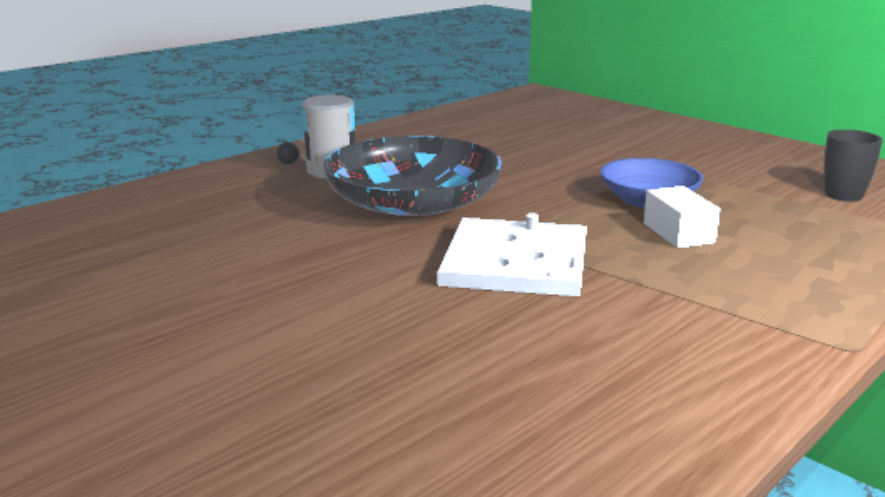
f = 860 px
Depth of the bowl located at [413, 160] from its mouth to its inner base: 56 millimeters
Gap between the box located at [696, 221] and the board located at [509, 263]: 94 millimeters
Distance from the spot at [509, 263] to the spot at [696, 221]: 250 millimeters
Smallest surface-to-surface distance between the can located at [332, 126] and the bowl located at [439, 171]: 25 millimeters
